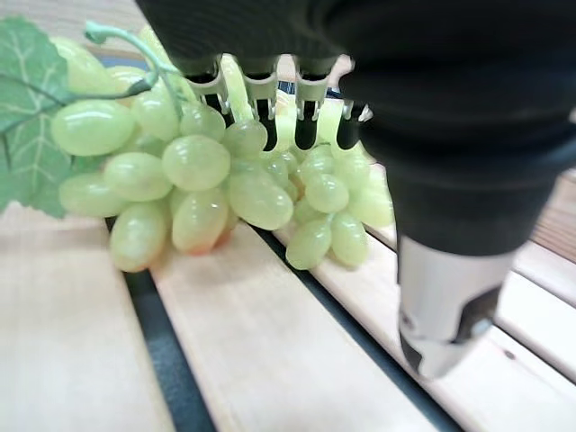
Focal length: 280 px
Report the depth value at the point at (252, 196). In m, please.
About 0.136 metres.
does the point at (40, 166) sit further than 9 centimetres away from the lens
Yes.
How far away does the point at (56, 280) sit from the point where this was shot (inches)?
About 4.6 inches.
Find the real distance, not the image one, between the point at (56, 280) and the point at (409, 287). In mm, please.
About 135 millimetres.
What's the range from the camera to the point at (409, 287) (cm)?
About 6.9 centimetres.
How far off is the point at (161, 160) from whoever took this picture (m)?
About 0.133 metres.
